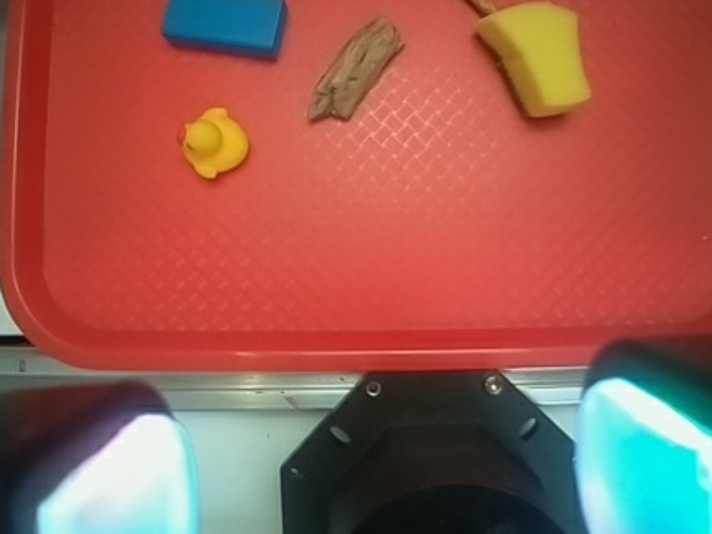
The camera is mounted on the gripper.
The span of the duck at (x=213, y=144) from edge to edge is three centimetres.
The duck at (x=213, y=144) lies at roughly twenty-seven centimetres from the camera.
